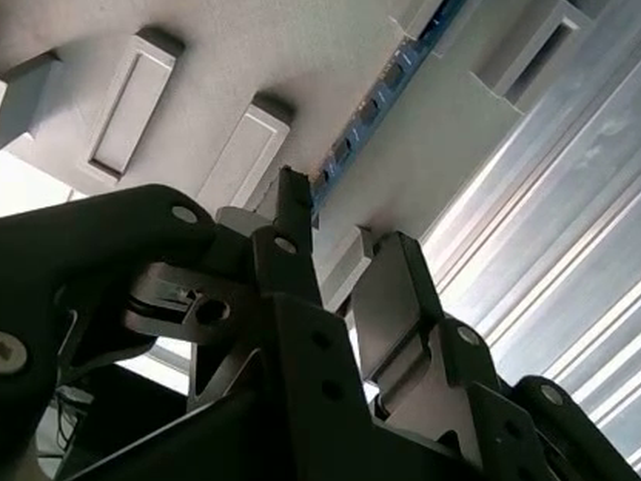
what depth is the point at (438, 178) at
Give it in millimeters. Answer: Roughly 253 millimeters.
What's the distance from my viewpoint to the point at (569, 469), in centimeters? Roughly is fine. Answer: About 11 centimeters.
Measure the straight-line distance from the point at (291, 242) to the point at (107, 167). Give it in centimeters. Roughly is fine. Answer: I'd say 14 centimeters.
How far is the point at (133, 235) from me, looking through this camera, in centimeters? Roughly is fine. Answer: It's roughly 10 centimeters from the lens.
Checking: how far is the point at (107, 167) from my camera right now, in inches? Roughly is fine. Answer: I'd estimate 9 inches.
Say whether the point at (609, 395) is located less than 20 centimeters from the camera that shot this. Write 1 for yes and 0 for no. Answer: 0
